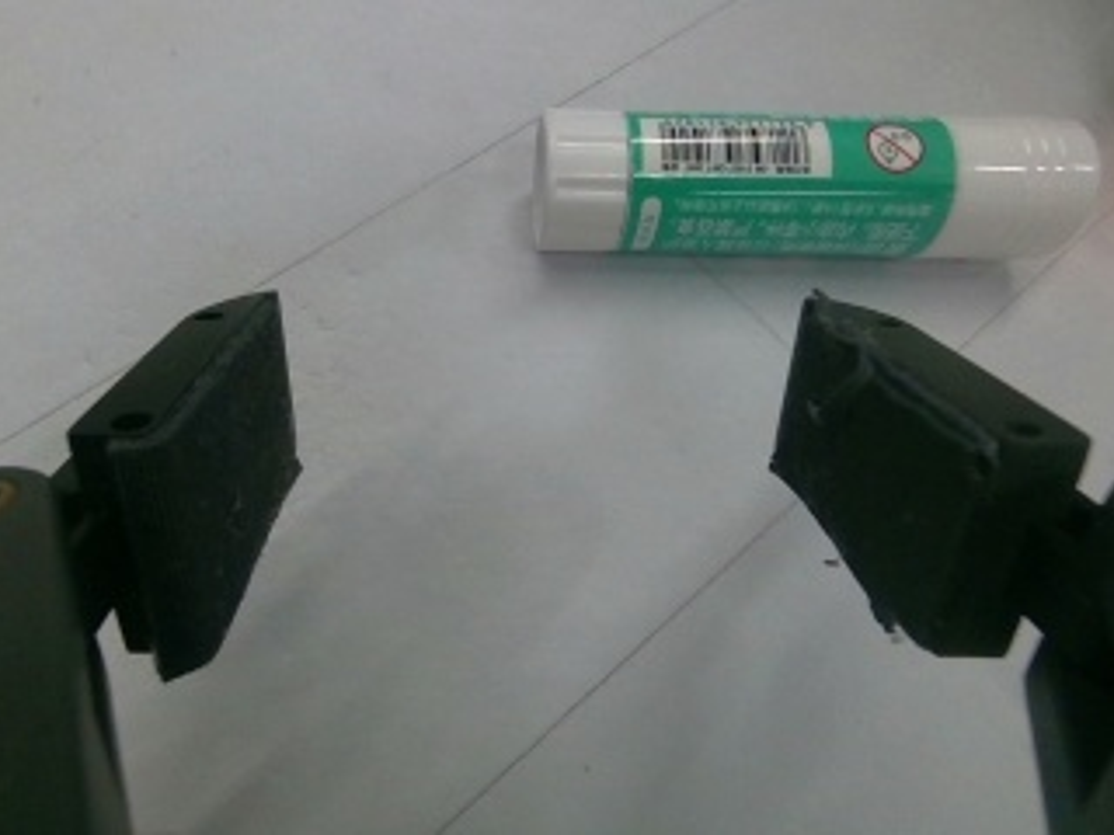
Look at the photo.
Prompt: How long do you think the glue stick near x=694, y=182 is? Give it in centimetres.
Response: 9.7 cm

Prompt: Give your best guess for how wide the glue stick near x=694, y=182 is. Give it in centimetres.
Response: 2.4 cm

